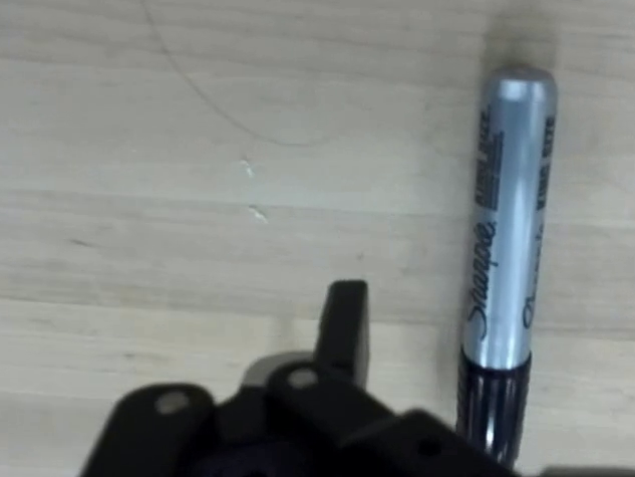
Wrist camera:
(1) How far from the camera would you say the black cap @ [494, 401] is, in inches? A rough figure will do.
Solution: about 9 inches
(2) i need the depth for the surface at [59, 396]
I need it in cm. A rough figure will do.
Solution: about 29 centimetres
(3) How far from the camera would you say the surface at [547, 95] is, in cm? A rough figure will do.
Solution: about 19 centimetres
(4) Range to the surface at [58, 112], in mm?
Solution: about 233 millimetres
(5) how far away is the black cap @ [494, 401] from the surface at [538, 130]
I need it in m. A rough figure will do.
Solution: about 0.09 metres
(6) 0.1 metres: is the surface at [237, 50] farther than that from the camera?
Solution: yes
